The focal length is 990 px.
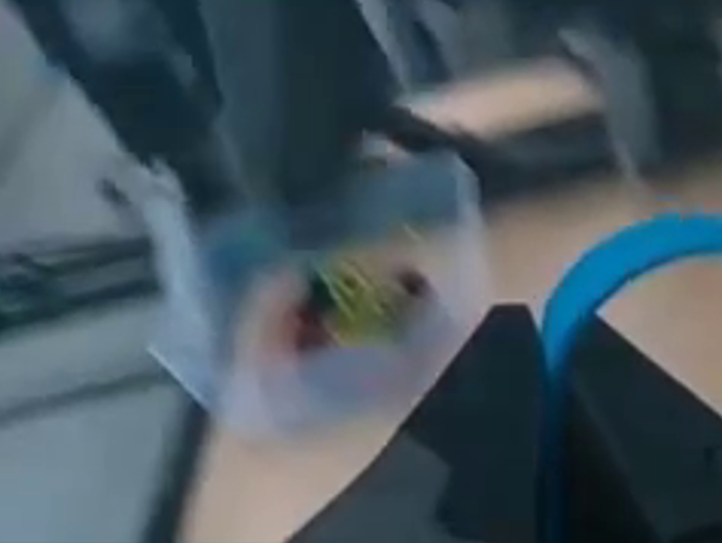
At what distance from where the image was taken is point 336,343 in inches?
24.51

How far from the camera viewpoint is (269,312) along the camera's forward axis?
27.80 inches

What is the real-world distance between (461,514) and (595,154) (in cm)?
65.1

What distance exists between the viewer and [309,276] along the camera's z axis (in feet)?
2.213

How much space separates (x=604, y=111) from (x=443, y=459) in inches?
26.62

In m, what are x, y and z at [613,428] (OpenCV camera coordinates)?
(0.020, 0.012, 0.077)

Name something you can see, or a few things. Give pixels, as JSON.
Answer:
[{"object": "blue rubber band", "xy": [693, 236]}]

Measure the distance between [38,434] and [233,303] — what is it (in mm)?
1538

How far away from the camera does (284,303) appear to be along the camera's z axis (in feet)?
2.322

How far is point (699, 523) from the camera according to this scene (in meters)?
0.063

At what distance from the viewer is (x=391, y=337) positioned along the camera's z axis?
1.961 ft

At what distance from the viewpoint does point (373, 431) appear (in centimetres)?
59.0

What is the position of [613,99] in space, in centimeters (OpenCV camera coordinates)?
(18.4, -12.5, 70.1)

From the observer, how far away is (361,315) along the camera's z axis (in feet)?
2.070

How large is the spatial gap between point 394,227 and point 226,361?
0.508 ft
